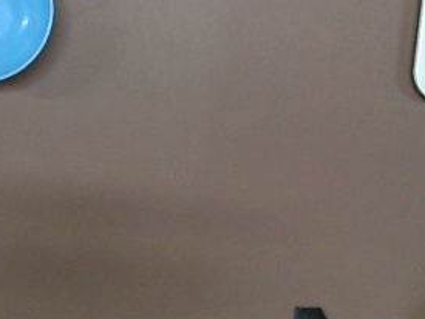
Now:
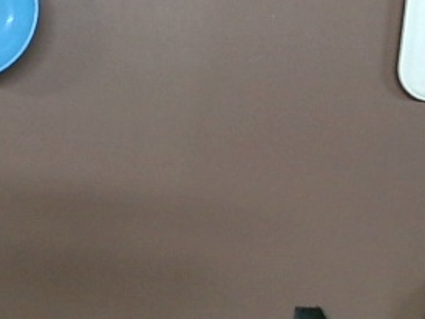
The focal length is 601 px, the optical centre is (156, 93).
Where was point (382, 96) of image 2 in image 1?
[397, 99]
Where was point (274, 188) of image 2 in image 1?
[288, 191]
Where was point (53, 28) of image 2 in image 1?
[68, 31]
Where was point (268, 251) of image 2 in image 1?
[282, 254]
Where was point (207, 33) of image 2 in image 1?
[222, 35]
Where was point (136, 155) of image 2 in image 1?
[150, 157]
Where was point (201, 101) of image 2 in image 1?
[215, 103]
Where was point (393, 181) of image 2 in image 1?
[408, 185]
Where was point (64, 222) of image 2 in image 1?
[78, 224]
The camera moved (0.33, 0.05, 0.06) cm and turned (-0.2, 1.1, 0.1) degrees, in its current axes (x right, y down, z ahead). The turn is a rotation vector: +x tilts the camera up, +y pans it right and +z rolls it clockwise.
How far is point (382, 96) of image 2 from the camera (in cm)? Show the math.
In image 1: (397, 99)
Lens distortion: small
With the camera's turn undone = (397, 99) rotated by (0.2, -1.1, -0.1) degrees = (384, 96)
Parallax in x = 384 - 382 = 2 px, too small to triangulate
Depth by eye ≈ 62.2 cm
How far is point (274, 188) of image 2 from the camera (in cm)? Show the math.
In image 1: (288, 191)
Lens distortion: small
With the camera's turn undone = (288, 191) rotated by (0.2, -1.1, -0.1) degrees = (276, 188)
Parallax in x = 276 - 274 = 2 px, too small to triangulate
Depth by eye ≈ 61.9 cm
